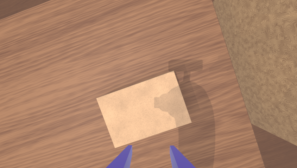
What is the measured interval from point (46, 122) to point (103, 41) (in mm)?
275

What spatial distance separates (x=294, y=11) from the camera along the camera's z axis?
432 mm

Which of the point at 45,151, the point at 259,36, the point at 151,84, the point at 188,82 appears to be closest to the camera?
the point at 151,84

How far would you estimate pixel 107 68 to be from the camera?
388 millimetres

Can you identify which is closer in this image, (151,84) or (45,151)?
(151,84)

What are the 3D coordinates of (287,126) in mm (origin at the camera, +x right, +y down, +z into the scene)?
(586, 181, 607)

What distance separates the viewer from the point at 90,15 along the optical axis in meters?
0.381

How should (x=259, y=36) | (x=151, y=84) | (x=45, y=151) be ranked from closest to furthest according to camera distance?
(x=151, y=84), (x=45, y=151), (x=259, y=36)

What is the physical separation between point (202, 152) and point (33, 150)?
0.473 m

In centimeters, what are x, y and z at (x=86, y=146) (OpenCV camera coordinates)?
(-17.4, 17.3, 40.2)

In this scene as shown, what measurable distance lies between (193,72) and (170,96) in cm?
10.6

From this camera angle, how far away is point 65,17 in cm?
38.4

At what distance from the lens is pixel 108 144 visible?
400 millimetres

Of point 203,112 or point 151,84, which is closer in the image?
point 151,84

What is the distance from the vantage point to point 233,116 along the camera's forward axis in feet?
1.257

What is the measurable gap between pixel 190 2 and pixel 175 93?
0.241 m

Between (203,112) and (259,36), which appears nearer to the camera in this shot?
(203,112)

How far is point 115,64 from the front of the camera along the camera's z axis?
386 millimetres

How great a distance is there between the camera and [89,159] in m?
0.404

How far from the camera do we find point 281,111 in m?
0.605

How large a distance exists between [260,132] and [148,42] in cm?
146.9

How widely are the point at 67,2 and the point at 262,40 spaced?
70.6 centimetres

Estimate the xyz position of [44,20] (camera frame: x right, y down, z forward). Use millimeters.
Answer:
(-278, -171, 386)
